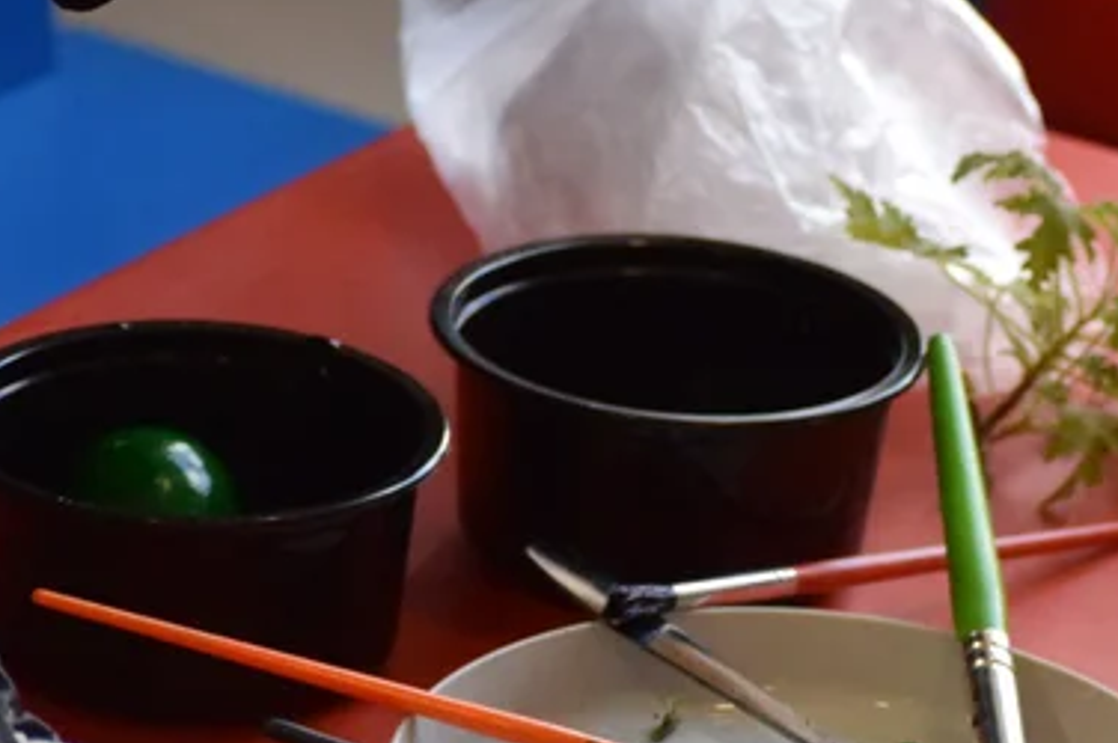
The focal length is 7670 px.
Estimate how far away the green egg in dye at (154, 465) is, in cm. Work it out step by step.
Opposite edges: (75, 472), (234, 493)
Physical size ≈ 4.0 cm
Size in the image = √((234 − 75)² + (493 − 472)²) = 160 px
Depth = focal length × physical size ÷ size in the image = 7670 × 4.0 ÷ 160 = 191.8 cm
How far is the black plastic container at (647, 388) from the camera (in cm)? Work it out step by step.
Opposite edges: (437, 338), (924, 338)
Physical size ≈ 12.6 cm
Size in the image = 924 − 437 = 487 px
Depth = focal length × physical size ÷ size in the image = 7670 × 12.6 ÷ 487 = 198.4 cm
